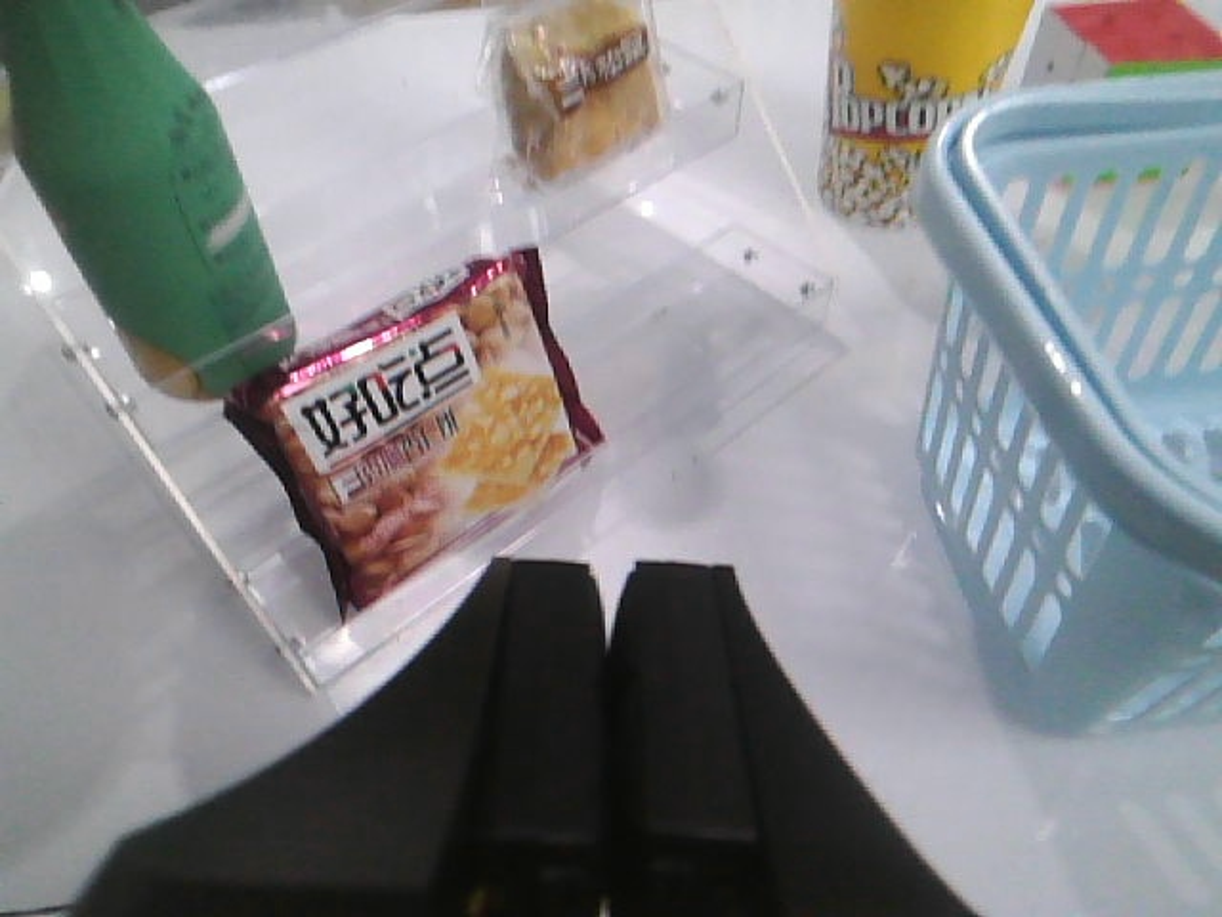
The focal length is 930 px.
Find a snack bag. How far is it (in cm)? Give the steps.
Pixel: (417, 425)
Edges: (292, 502), (555, 343)
Size in the image = √((555 - 292)² + (502 - 343)²) = 307 px
True size ≈ 13.4 cm
Depth = focal length × true size / size in the image = 930 × 13.4 / 307 = 40.6 cm
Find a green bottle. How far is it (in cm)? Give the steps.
Pixel: (125, 153)
Edges: (57, 227), (224, 134)
Size in the image = √((224 - 57)² + (227 - 134)²) = 191 px
True size ≈ 6.4 cm
Depth = focal length × true size / size in the image = 930 × 6.4 / 191 = 31.2 cm
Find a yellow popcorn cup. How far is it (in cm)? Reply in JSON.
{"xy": [909, 62], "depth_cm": 51.5}
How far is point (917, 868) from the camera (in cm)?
6.9
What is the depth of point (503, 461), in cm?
42.5
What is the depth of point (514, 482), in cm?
43.4
